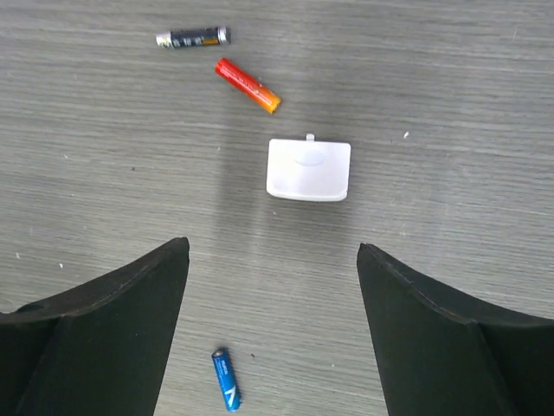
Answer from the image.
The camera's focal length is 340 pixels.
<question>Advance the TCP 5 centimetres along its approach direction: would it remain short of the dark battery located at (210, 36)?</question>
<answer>Yes</answer>
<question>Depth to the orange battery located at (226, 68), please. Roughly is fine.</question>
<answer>Roughly 19 centimetres.</answer>
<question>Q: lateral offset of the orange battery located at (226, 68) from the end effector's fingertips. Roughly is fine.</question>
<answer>Maybe 3 centimetres left.</answer>
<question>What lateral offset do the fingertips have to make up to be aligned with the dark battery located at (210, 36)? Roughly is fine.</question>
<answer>It comes to 4 centimetres left.</answer>
